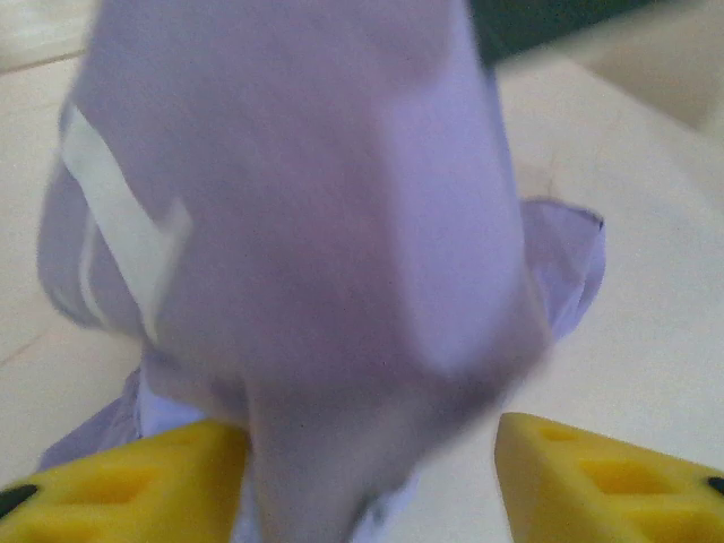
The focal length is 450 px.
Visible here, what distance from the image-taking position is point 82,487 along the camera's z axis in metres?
0.066

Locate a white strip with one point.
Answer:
(113,215)

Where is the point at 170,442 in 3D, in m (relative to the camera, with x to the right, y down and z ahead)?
(-0.034, 0.030, 0.078)

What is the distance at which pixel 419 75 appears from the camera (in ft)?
0.187

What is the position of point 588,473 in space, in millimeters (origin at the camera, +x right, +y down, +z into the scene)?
(36, 32, 71)

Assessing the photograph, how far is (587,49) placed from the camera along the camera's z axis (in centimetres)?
58.5

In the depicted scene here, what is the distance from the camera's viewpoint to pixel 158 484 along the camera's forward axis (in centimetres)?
6.5

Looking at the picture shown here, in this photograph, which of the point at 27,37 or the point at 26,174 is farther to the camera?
the point at 27,37

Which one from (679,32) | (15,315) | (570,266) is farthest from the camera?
(679,32)

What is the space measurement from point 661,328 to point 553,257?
9.6 cm

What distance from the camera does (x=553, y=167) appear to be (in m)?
0.429

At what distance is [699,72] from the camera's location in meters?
0.516

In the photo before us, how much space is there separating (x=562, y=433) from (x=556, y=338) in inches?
9.89

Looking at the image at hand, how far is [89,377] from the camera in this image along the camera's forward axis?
0.254 m

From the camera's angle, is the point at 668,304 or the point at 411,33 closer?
the point at 411,33

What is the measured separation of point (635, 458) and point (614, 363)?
0.273 meters

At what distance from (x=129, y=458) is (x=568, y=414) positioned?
274 millimetres

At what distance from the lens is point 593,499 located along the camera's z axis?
59mm
